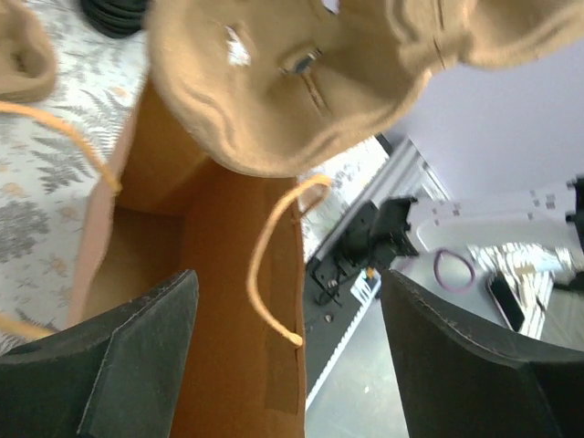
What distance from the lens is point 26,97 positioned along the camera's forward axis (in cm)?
41.1

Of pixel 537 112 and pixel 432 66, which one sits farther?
pixel 537 112

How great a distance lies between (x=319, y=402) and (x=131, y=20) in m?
0.59

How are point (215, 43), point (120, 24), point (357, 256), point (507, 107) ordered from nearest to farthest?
point (215, 43)
point (120, 24)
point (357, 256)
point (507, 107)

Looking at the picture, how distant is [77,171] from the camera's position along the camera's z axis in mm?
473

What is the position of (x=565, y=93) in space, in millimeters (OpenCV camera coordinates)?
(449, -206, 635)

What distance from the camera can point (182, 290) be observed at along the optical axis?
0.415 ft

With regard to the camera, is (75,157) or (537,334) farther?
(537,334)

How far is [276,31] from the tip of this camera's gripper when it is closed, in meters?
0.11

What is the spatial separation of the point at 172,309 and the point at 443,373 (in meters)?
0.07

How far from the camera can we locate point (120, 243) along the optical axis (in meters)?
0.46

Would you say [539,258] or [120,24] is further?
[539,258]

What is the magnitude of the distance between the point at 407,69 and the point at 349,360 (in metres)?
0.54

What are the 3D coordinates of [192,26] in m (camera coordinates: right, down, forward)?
(-0.038, -0.073, 0.149)

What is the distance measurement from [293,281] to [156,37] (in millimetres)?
160

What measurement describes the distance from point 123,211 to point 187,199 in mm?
85

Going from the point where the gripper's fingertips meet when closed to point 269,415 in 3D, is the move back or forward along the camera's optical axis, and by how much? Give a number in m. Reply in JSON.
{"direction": "forward", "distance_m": 0.092}

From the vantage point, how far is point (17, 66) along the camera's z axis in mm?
437

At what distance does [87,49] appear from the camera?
0.52 meters

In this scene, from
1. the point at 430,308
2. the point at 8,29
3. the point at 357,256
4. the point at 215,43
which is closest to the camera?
the point at 430,308

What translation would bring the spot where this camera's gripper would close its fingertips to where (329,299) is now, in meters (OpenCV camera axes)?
(0.060, 0.108, 0.471)

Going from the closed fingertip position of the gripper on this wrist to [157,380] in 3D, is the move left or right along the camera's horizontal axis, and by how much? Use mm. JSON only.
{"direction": "left", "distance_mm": 35}

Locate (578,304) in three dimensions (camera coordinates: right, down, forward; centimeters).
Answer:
(212.1, 63.0, 283.7)

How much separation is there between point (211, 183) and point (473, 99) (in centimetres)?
55.4

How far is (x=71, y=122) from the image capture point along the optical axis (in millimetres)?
483

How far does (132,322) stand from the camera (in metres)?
0.09

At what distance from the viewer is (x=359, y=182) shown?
735 mm
